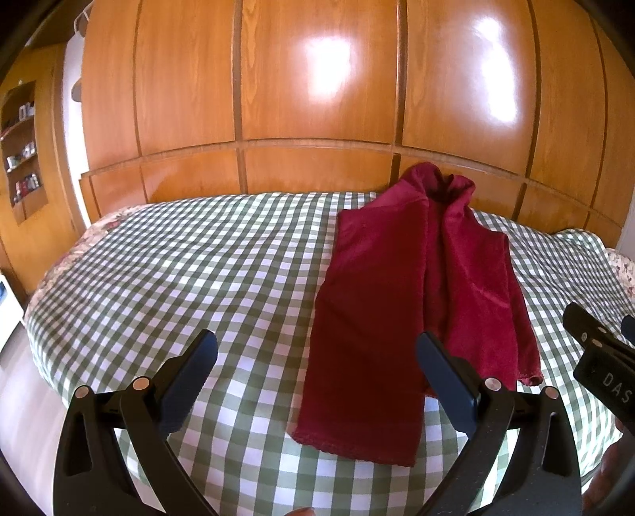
Report the depth value at the spot at pixel 417,137. [m]
=> 0.493 m
What distance is the spot at pixel 337,473 from the camera at? [m]
=> 0.140 m
What is the depth value of the spot at pixel 445,216? [m]
=> 0.384 m
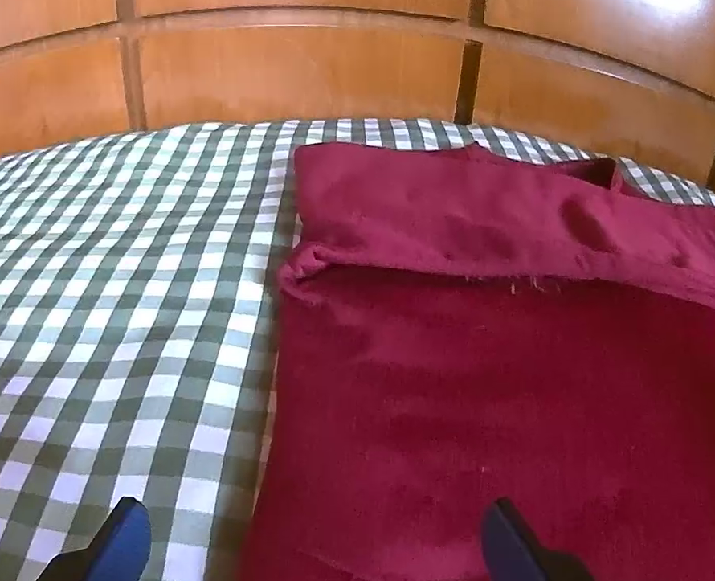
Report the depth value at the spot at pixel 26,105. [m]
=> 0.527 m
What distance is the spot at pixel 304,182 from the camera at? [m]
=> 0.383 m
What is the depth value of the spot at pixel 452,148? [m]
=> 0.502 m
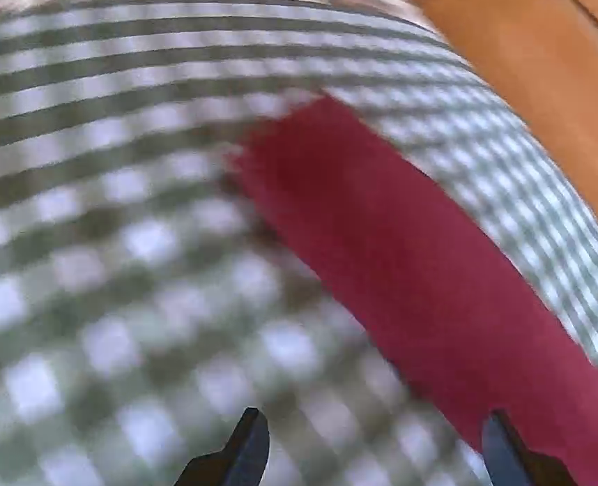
Report the depth value at the spot at pixel 246,379. [m]
=> 0.153 m
What distance is the spot at pixel 108,339 from the camera at? [m]
=> 0.139 m
What is the depth value of the spot at pixel 486,130? [m]
=> 0.368 m
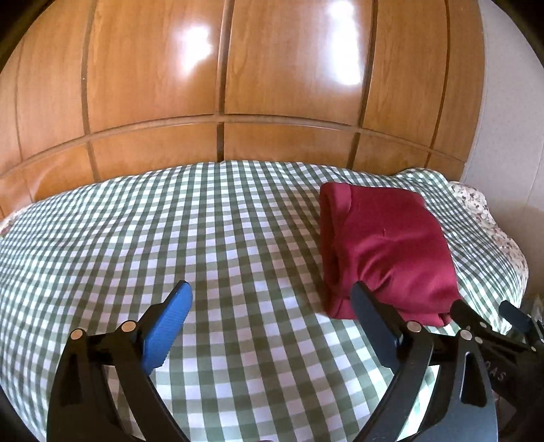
Report the depth value at the spot at pixel 399,117. [m]
=> 0.542 m
What distance is the spot at pixel 251,177 from the camera at? [m]
=> 0.466 m
What is the depth value of the spot at pixel 125,263? [m]
=> 0.254 m
